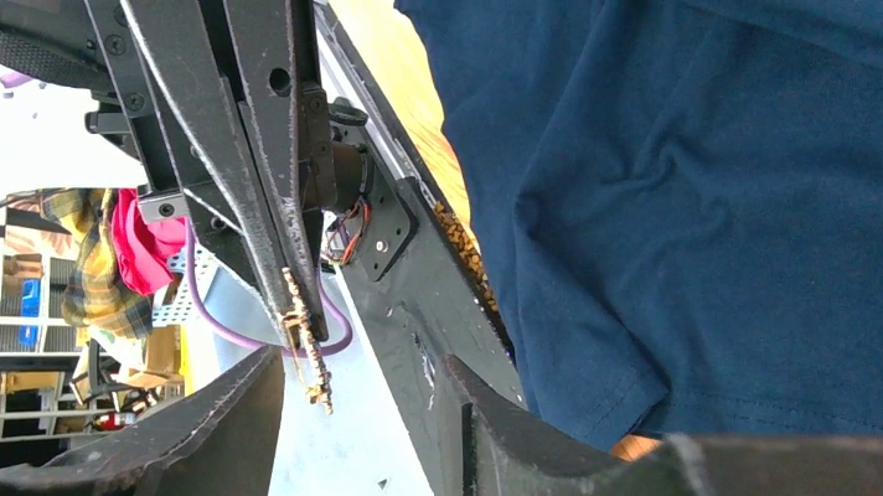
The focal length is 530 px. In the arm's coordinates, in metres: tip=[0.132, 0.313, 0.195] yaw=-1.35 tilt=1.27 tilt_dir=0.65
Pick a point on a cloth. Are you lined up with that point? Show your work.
Cloth: pixel (677, 135)
Going straight down, the gripper lands at: (668, 368)
Gap right in the picture ≈ 0.016 m
Gap up in the picture ≈ 0.110 m
Picture right, in the arm's axes = (cos(yaw), sin(yaw)) = (cos(-1.35), sin(-1.35)) = (0.219, -0.976)
Picture up, in the arm's axes = (-sin(yaw), cos(yaw)) = (0.976, 0.219)
Move = gap right · picture right + gap up · picture up = 0.016 · (0.219, -0.976) + 0.110 · (0.976, 0.219) = (0.111, 0.008) m
Target = tip + move = (0.132, 0.313) + (0.111, 0.008) = (0.243, 0.321) m
Distance to move = √(0.111² + 0.008²) = 0.111 m
Lined up (within 0.02 m)? 0.111 ≥ 0.02, so no
